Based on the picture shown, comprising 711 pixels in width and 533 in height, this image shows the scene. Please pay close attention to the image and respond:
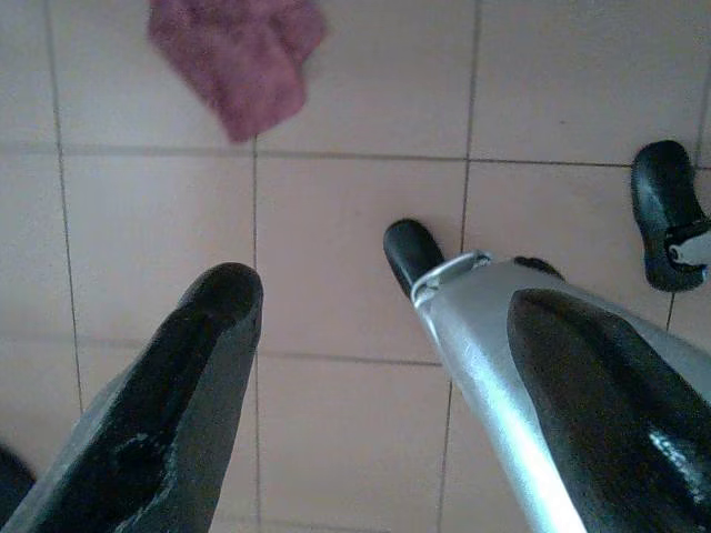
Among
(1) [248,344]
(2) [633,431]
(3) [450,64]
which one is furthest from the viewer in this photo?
(3) [450,64]

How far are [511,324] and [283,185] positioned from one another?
0.554m

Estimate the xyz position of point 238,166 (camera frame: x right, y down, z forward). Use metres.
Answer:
(-0.163, -0.134, 0.629)

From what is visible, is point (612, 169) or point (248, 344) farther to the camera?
point (612, 169)

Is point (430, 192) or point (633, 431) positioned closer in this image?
point (633, 431)

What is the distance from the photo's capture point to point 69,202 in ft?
2.185

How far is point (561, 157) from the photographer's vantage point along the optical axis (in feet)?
1.904

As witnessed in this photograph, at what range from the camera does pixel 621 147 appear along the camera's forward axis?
572 mm

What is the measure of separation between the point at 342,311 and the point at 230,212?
0.701 feet

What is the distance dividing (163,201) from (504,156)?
1.569ft

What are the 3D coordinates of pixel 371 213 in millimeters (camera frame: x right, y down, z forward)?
(22, -67, 623)

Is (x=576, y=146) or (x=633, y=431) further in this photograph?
(x=576, y=146)

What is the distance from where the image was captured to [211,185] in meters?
0.639

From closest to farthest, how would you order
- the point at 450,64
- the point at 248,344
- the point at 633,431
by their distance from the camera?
the point at 633,431 → the point at 248,344 → the point at 450,64

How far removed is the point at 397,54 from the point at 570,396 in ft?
1.900

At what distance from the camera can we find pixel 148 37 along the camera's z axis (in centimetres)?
60.4

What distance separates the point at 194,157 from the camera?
633 mm

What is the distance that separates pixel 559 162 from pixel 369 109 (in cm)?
25.7

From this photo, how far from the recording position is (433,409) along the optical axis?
2.183 feet

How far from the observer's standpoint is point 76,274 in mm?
688

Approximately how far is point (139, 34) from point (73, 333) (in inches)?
18.04

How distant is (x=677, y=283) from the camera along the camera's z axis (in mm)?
580

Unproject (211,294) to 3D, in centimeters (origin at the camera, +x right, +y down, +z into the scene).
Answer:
(-2.6, 0.6, 8.2)
